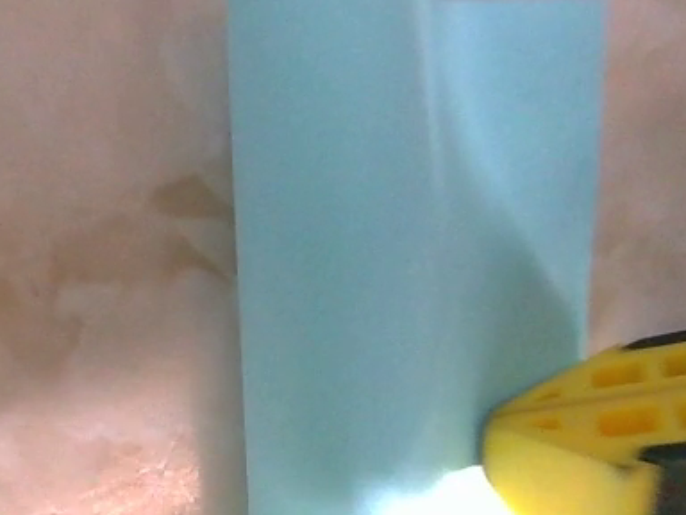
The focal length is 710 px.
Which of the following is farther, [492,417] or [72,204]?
[492,417]

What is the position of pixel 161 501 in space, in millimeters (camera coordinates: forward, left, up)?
(124, 33, -45)

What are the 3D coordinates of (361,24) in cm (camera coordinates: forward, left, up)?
(12.4, -0.3, 4.0)

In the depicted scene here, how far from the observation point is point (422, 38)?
132 millimetres

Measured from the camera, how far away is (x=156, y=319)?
11.9cm

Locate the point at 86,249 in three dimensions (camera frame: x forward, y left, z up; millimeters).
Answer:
(111, 42, 1)

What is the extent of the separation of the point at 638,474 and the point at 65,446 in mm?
95

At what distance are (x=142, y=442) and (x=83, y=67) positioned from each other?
0.212ft

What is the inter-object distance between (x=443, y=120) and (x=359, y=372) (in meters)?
0.05

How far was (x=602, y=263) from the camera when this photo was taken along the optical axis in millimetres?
163

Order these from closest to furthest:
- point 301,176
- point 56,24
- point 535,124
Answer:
point 56,24 → point 301,176 → point 535,124

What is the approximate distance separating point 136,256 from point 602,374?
0.10m

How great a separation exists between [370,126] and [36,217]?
2.35 inches

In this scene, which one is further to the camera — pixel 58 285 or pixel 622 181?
pixel 622 181

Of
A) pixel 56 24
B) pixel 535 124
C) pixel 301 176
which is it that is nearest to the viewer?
pixel 56 24

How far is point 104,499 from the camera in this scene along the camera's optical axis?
0.391ft

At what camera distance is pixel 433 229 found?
14.1 centimetres

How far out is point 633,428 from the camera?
137mm

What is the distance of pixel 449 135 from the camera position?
0.14 meters

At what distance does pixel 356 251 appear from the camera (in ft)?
0.43

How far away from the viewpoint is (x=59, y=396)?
11.3 cm

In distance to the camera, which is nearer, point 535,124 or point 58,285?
point 58,285

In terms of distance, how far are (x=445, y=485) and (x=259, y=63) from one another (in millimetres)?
95
